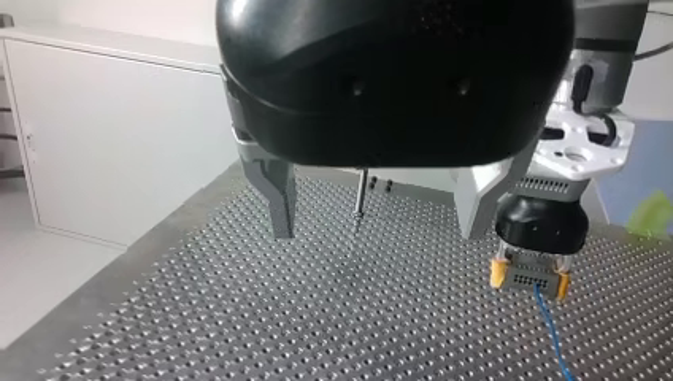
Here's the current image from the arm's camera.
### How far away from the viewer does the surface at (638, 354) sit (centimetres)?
53.9 centimeters.

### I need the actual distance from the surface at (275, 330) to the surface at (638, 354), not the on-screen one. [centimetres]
40.4 centimeters.

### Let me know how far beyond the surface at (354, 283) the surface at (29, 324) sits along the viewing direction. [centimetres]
80.9 centimeters.

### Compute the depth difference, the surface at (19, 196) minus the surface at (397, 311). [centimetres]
146.7 centimeters.

